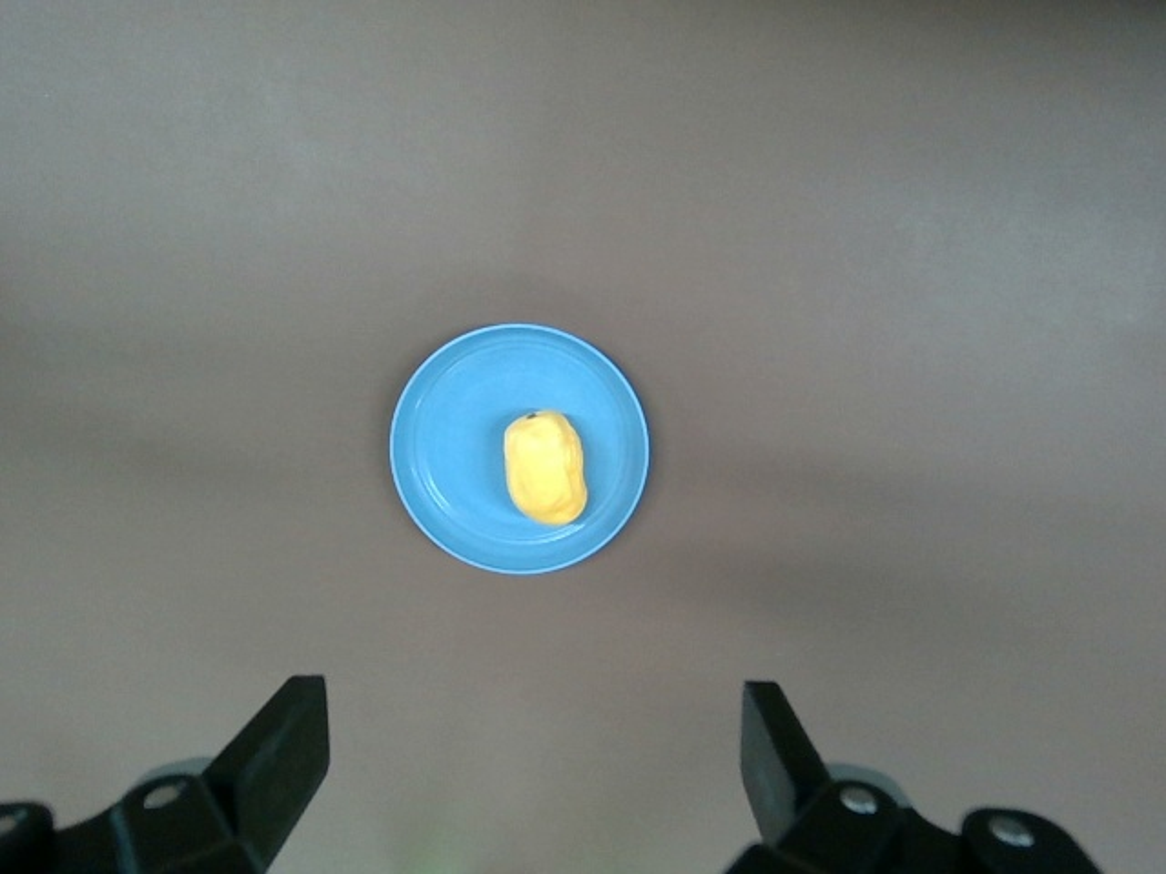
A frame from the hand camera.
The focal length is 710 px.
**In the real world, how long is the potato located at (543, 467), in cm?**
I'd guess 8.6 cm.

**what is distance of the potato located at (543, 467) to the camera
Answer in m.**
That's 0.519 m.

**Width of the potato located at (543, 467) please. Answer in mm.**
Best guess: 58 mm.

